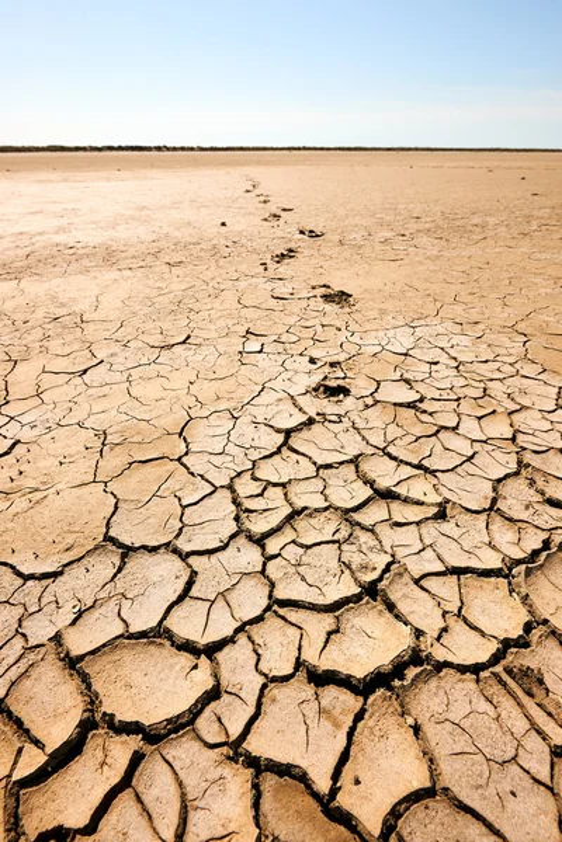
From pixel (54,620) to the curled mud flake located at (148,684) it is 0.27 m.
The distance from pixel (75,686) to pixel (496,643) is 0.87 m.
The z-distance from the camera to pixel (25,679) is 1.03 m.
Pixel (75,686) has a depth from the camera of 1.02 m.
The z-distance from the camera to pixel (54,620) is 1.13 m.
